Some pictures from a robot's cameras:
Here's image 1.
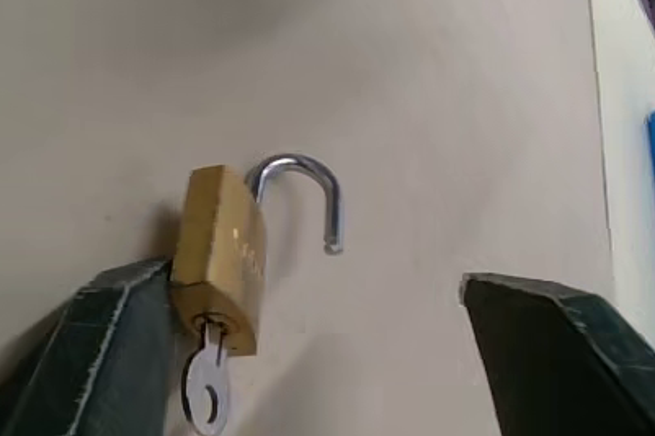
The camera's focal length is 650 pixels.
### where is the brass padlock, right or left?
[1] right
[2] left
[2] left

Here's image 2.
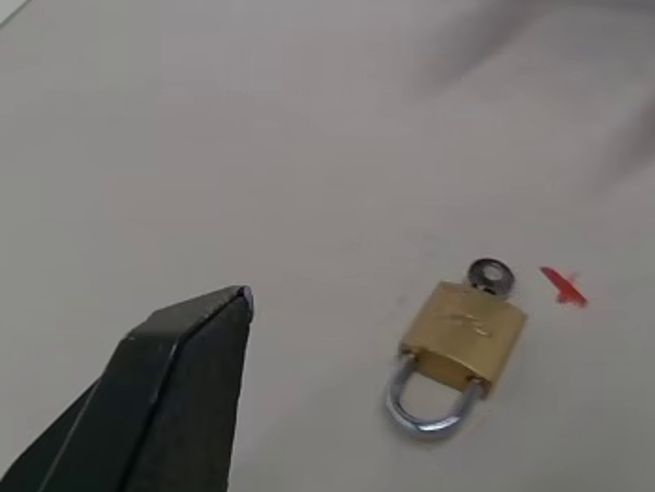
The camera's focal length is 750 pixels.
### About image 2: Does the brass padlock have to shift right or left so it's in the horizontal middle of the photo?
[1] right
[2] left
[2] left

